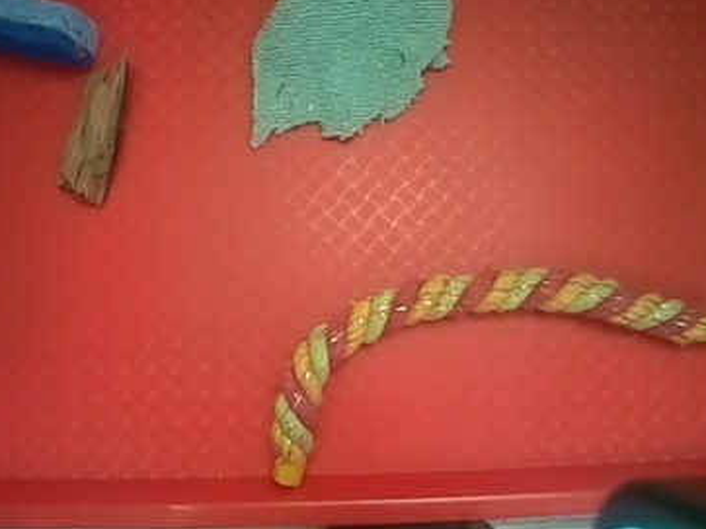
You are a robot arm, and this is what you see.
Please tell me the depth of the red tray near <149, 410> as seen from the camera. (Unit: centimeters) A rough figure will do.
27
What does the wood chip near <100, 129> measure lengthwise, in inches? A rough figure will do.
2
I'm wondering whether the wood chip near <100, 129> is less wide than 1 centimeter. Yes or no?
no
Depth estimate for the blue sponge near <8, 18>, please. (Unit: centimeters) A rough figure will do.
26
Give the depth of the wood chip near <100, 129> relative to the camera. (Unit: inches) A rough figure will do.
11
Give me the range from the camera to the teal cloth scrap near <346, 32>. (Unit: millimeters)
278
